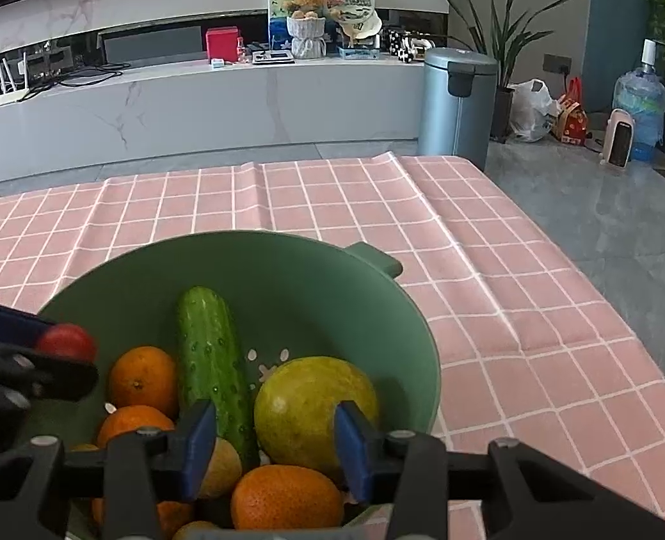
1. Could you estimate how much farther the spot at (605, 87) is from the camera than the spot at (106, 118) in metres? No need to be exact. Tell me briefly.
The spot at (605, 87) is farther from the camera than the spot at (106, 118) by 0.5 m.
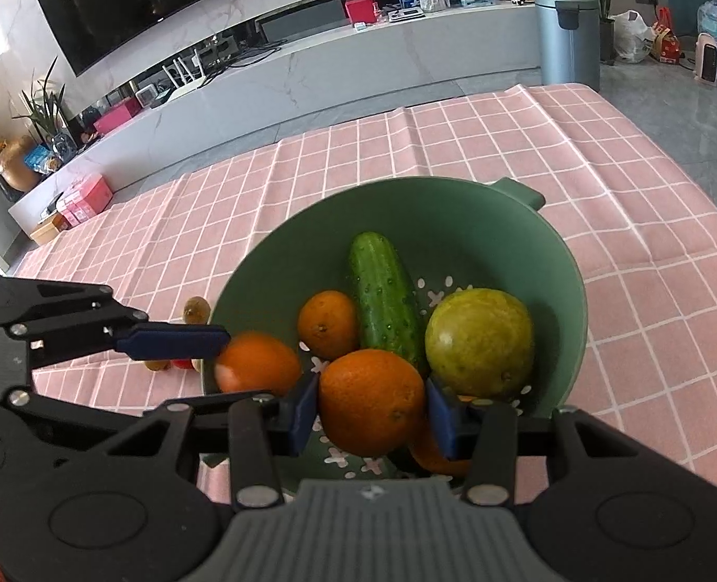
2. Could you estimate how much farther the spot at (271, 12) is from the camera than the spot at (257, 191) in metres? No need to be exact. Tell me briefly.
The spot at (271, 12) is farther from the camera than the spot at (257, 191) by 1.0 m.
